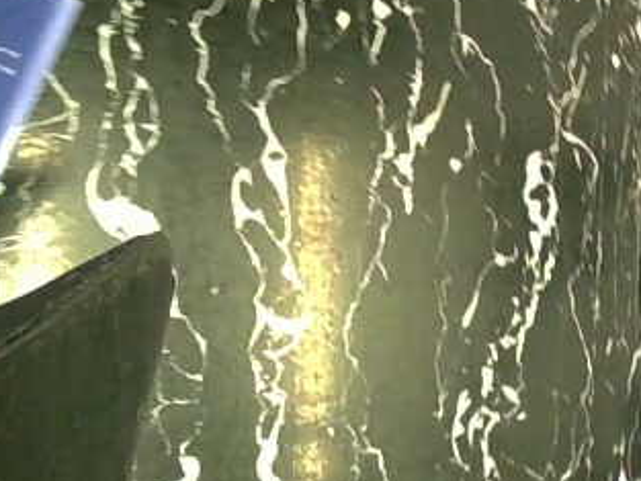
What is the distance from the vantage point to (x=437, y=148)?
36.8 cm

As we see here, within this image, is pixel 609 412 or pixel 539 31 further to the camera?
pixel 609 412

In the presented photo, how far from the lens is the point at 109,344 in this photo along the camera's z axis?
0.405 ft

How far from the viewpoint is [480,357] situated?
1.306 feet

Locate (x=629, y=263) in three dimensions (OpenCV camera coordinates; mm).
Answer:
(183, 14, 459)

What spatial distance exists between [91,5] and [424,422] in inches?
9.25

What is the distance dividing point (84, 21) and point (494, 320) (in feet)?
0.782

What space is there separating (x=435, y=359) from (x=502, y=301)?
50 millimetres

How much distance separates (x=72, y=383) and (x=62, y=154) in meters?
0.183

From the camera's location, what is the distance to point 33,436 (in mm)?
101

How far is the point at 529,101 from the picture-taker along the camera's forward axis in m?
0.398

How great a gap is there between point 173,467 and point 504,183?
201 millimetres

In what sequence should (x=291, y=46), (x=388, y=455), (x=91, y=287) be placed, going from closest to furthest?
(x=91, y=287), (x=291, y=46), (x=388, y=455)

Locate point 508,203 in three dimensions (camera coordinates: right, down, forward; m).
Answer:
(0.096, -0.018, 0.398)

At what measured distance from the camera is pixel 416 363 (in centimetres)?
37.6

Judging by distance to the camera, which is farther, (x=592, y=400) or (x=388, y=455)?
(x=592, y=400)

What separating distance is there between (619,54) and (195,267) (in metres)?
0.276

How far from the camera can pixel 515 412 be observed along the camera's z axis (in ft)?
1.368

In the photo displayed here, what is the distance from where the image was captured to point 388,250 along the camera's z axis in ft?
1.180

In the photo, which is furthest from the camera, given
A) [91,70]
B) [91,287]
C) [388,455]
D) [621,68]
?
[621,68]

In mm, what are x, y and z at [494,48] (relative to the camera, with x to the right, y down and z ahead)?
(86, -95, 381)

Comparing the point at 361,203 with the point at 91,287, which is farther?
the point at 361,203

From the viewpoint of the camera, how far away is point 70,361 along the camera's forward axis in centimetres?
11.0
